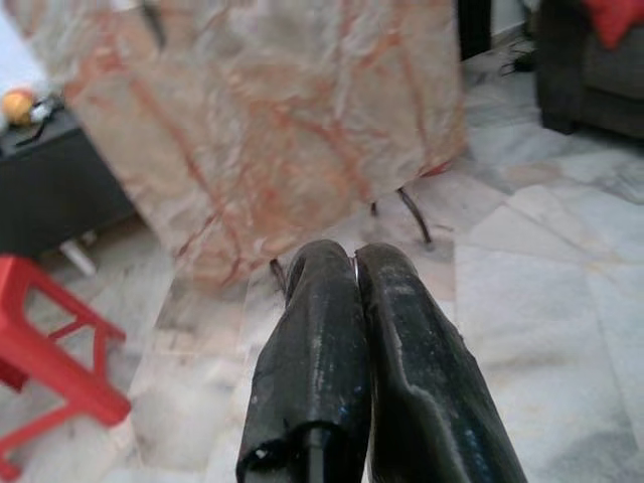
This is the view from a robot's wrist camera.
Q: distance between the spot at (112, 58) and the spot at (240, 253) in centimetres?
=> It's about 47.5 cm.
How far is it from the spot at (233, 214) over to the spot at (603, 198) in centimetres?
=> Best guess: 104.4 cm.
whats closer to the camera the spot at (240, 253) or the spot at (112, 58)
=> The spot at (112, 58), by the look of it.
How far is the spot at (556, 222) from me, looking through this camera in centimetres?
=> About 114.9 cm.
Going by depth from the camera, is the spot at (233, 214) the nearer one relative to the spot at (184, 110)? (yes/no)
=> No.
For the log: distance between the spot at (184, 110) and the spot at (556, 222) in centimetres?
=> Estimated: 102.6 cm.
